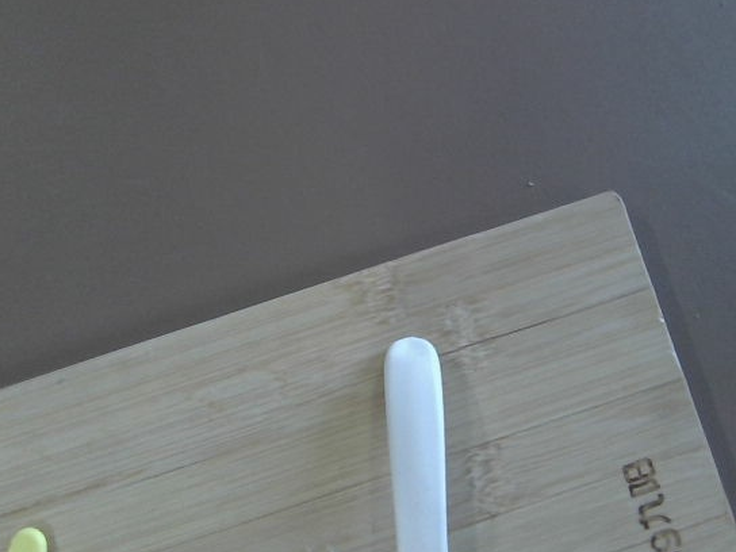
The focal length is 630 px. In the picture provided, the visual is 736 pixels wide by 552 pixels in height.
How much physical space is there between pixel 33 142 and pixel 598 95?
0.199 m

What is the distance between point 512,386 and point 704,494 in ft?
0.226

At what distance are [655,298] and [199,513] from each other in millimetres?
159

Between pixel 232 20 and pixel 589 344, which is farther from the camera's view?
pixel 232 20

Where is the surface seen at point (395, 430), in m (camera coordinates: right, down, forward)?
(0.008, 0.045, 0.183)

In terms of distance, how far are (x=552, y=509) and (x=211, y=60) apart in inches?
7.44

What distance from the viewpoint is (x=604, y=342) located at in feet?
0.646

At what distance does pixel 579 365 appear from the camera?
196mm

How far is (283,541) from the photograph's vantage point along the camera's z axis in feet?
0.642

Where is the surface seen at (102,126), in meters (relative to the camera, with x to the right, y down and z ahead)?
(-0.093, -0.052, 0.224)

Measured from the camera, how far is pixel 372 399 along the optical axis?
0.198 m

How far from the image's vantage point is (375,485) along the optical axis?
0.643ft

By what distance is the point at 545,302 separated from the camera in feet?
0.651

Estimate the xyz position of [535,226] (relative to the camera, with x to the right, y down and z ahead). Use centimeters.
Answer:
(5.4, -1.6, 20.0)

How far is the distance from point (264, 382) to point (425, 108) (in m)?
0.108

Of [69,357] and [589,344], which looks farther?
[69,357]

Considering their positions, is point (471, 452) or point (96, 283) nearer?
point (471, 452)

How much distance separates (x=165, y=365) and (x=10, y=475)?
2.32 inches

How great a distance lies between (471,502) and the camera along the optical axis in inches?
7.66

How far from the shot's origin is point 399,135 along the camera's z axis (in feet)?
0.721

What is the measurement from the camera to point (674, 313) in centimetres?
21.2
